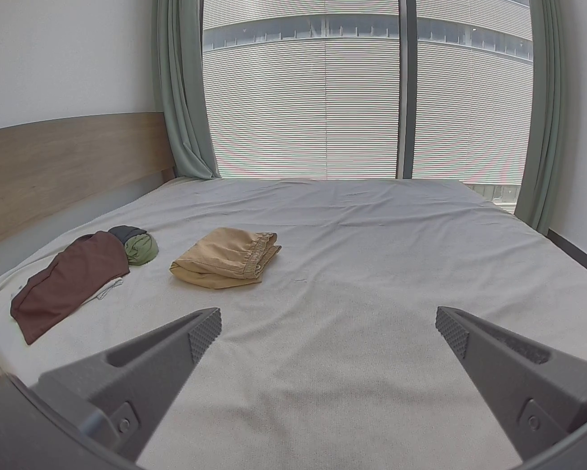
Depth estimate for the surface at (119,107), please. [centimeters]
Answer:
Estimated at 106.8 cm.
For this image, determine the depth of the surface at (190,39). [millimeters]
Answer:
It's 1112 mm away.
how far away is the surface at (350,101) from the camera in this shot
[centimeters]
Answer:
131.2 cm from the camera.
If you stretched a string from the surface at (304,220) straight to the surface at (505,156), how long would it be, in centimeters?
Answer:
About 149.3 cm apart.
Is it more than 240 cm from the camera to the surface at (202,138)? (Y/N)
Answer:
N
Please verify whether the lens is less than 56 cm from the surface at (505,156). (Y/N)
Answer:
N
